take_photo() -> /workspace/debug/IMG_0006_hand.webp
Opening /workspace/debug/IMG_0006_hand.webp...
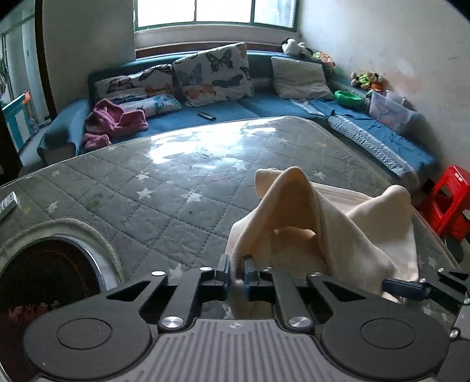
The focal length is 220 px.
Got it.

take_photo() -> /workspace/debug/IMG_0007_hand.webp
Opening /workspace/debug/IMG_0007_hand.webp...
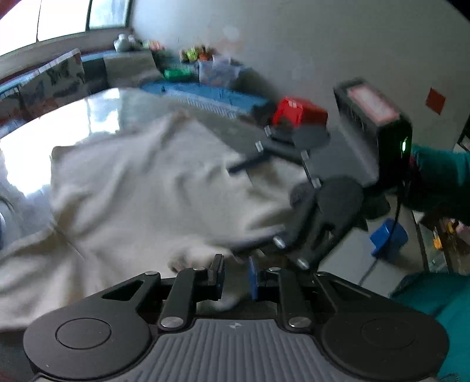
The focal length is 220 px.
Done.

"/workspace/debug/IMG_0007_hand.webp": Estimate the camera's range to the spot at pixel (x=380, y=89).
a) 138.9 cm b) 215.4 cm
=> a
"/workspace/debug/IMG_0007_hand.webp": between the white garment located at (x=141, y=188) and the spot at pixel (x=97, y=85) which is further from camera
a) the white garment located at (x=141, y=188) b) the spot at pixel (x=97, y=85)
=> b
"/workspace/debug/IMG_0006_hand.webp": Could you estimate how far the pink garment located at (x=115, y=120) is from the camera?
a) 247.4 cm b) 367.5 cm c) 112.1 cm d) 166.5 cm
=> c
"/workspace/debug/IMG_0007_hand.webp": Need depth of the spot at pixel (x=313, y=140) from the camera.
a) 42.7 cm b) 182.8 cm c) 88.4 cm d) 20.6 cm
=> d
